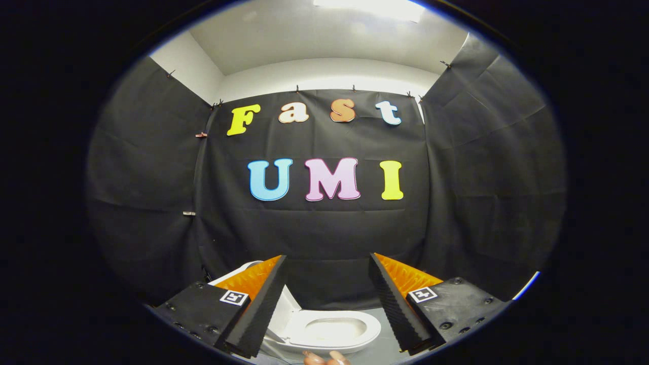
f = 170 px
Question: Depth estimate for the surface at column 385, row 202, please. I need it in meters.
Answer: 1.06 m

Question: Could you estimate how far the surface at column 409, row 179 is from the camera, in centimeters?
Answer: 110 cm

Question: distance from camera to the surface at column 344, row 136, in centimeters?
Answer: 120 cm

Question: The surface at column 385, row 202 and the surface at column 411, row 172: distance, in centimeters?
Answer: 35 cm

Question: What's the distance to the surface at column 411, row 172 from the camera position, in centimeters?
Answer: 112 cm

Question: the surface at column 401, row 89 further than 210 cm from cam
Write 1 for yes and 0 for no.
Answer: 0

